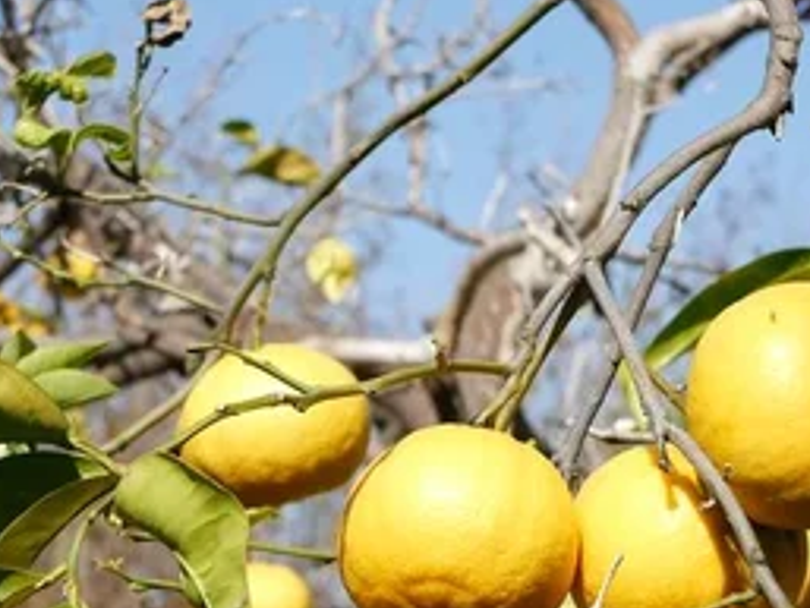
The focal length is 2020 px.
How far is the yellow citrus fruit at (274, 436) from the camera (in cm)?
84.8
